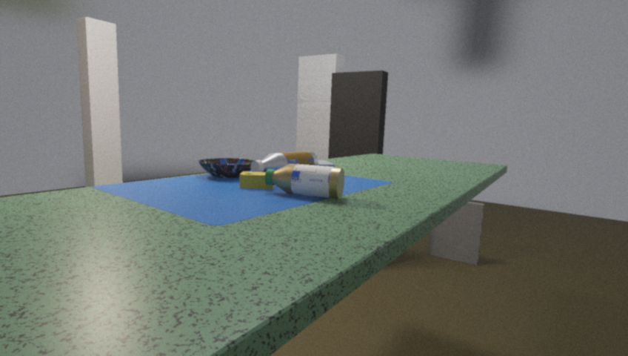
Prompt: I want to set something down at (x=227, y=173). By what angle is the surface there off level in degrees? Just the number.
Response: 41

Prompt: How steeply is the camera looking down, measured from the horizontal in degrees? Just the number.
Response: 9

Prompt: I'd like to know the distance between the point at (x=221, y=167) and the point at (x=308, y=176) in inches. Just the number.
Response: 9.9

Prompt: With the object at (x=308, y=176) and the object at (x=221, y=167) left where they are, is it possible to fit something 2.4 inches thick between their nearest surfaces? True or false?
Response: true

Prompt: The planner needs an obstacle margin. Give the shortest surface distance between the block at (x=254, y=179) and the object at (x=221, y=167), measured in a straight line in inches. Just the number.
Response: 2.3

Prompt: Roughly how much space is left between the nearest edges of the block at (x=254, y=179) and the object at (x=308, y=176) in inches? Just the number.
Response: 0.5

